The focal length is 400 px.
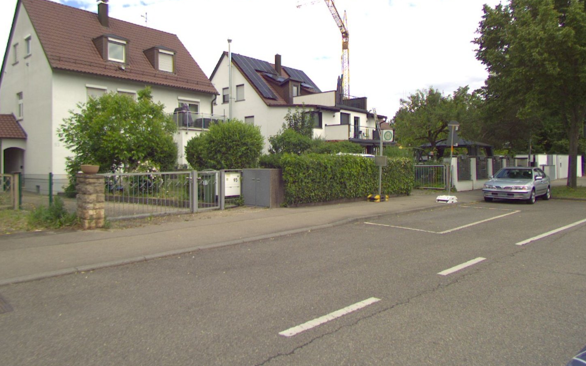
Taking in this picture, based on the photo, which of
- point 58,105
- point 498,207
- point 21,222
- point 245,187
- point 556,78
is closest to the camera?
point 21,222

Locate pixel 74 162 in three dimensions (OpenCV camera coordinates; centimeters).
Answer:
(-983, -88, 1743)

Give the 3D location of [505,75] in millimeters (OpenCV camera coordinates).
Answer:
(11938, -5872, 23511)

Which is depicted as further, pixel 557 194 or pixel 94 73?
pixel 94 73

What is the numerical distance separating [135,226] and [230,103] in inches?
1074

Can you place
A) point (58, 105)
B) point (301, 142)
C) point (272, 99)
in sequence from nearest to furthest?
point (58, 105)
point (301, 142)
point (272, 99)

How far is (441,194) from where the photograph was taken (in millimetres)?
18156

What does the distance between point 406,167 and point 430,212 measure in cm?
468

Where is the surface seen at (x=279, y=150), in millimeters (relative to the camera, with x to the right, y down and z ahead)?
(-935, -2047, 26298)

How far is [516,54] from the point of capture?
19736mm

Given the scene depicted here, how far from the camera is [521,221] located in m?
10.8

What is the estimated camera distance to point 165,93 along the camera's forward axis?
81.4 feet

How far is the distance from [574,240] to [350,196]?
6821mm

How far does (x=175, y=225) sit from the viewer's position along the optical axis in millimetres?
8581

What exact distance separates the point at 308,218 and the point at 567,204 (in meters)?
10.8

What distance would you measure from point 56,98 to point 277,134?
13.2 metres

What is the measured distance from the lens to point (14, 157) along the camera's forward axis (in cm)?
2350

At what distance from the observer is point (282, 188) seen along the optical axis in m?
12.1

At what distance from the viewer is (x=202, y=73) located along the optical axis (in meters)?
28.3

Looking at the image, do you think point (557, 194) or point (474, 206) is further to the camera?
point (557, 194)

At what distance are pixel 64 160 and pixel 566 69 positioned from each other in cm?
2393

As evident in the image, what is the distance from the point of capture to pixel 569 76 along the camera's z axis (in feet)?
62.4
